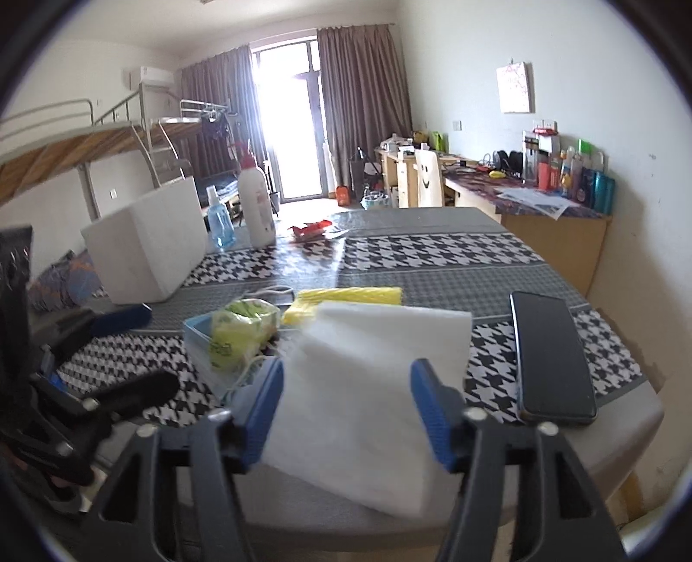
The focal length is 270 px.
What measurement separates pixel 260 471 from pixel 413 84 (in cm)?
363.6

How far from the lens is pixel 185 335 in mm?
206

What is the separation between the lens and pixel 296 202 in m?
3.669

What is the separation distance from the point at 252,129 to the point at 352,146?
140.7 centimetres

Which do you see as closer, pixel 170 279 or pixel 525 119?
pixel 170 279

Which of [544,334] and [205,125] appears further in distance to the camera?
[205,125]

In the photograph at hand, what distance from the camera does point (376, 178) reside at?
283.5 centimetres

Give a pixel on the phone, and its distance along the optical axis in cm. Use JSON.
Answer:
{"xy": [552, 359], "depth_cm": 16.3}

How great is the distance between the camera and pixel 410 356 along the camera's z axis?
0.491ft

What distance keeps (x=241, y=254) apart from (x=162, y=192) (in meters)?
0.178

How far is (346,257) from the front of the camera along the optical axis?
373mm

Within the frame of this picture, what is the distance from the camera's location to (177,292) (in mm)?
346

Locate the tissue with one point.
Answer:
(368, 389)

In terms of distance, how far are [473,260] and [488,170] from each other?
1.023m

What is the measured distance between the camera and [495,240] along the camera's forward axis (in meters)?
0.384

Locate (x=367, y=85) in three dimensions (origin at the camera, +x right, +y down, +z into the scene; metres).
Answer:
(0.286, -2.755, 2.685)

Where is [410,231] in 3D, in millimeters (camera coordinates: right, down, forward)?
(110, -108, 436)

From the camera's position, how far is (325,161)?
339.2 centimetres

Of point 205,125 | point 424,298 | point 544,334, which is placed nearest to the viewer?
point 544,334
